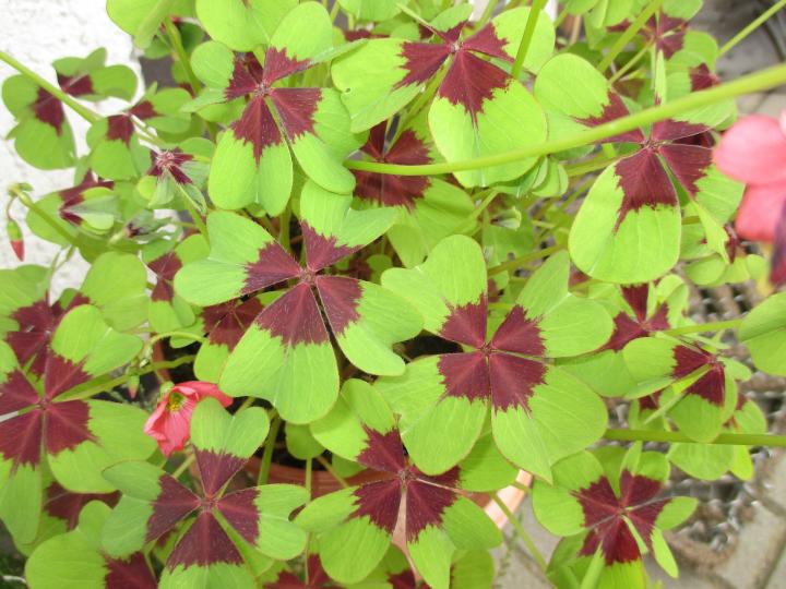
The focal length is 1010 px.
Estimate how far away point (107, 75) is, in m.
0.346
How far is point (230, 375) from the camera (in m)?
0.257
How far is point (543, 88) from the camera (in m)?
0.262
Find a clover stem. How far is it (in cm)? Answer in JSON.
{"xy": [704, 327], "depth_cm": 29.4}
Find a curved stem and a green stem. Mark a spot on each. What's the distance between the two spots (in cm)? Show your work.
Curved stem: pixel (521, 532), depth ≈ 31.8 cm
Green stem: pixel (123, 379), depth ≈ 29.8 cm
Offset in the image plane ≈ 13.0 cm
Depth offset = 31.8 - 29.8 = 2.0 cm
Distance = √(offset in the image plane² + depth offset²) = √(13.0² + 2.0²) = 13.2 cm
